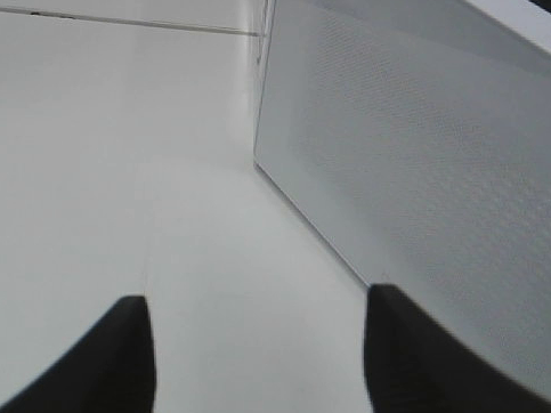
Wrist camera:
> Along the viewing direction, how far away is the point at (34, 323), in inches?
16.3 inches
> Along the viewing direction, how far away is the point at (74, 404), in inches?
3.1 inches
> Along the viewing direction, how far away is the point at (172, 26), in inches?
27.6 inches
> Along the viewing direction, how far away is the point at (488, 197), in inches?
13.0 inches
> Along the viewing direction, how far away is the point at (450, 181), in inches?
13.8 inches
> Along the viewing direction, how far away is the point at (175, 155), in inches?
21.5 inches
